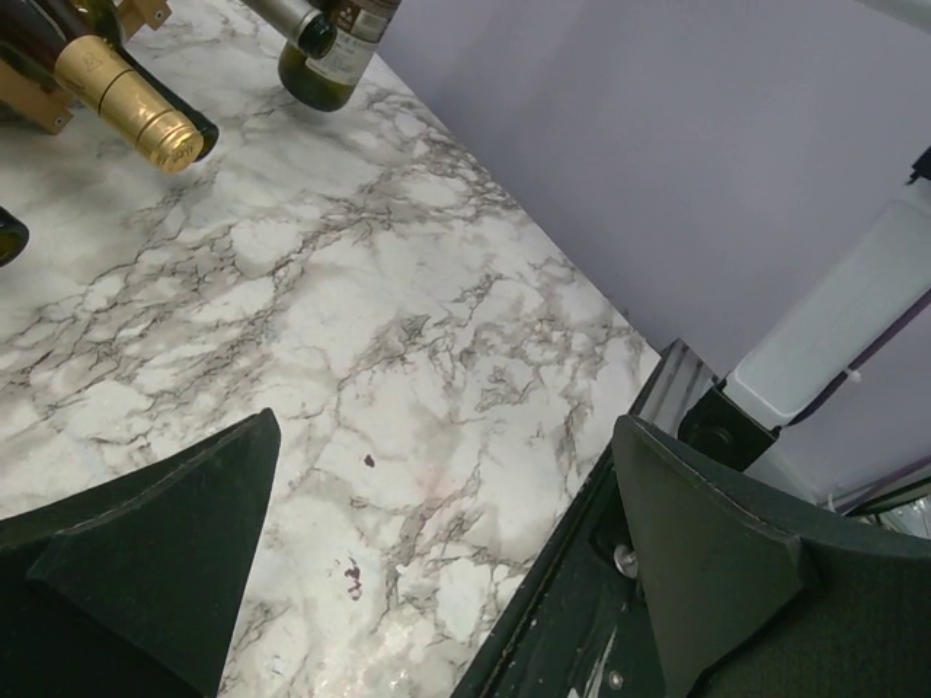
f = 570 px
Prompt: So in this frame, is the gripper off to the right or the left of the wine rack at x=44, y=108?
Response: Right

Prompt: which direction in depth does the wine rack at x=44, y=108 travel to get to the bottle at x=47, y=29: farther from the camera or closer to it?
Response: Closer

Prompt: Say right or left: where is the bottle relative to the gripper jaws in the photo?
Response: Left

